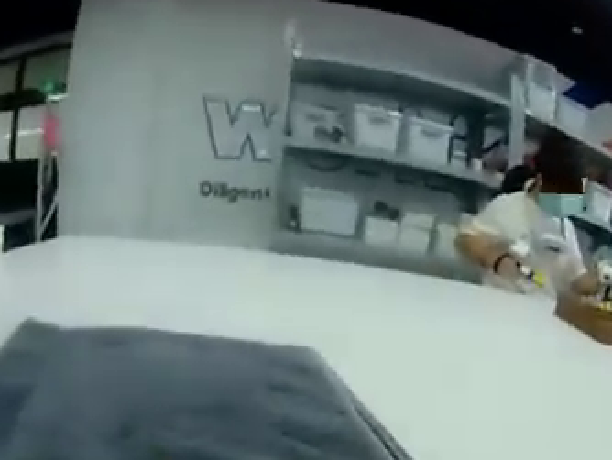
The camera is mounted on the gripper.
What is the depth value of the grey towel at 169,449?
[A] 0.22 meters
[B] 0.34 meters
A
what depth is the point at 228,147 at
[A] 2.80 meters
[B] 1.55 meters
A
Check: the point at 499,65 nearer than 2.2 meters to camera?
[A] No
[B] Yes
A
